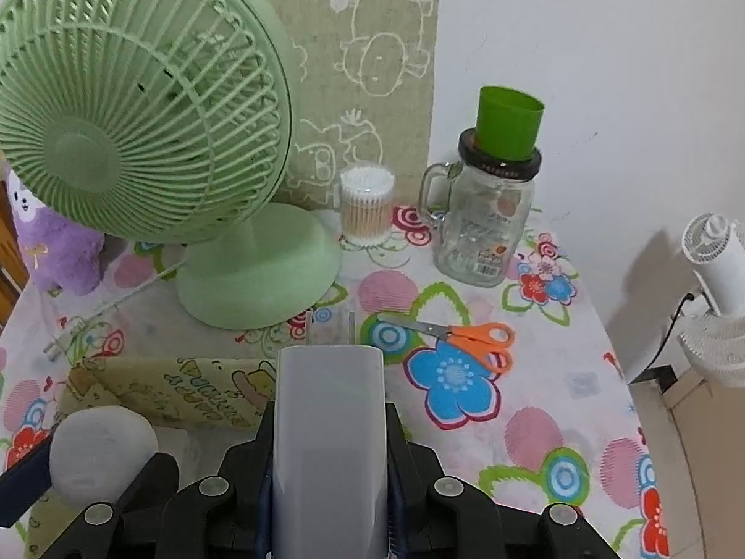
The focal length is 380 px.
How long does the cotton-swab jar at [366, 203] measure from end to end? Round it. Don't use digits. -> Nine centimetres
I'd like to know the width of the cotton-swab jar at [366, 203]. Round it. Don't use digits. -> Five centimetres
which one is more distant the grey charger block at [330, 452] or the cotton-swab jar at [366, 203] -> The cotton-swab jar
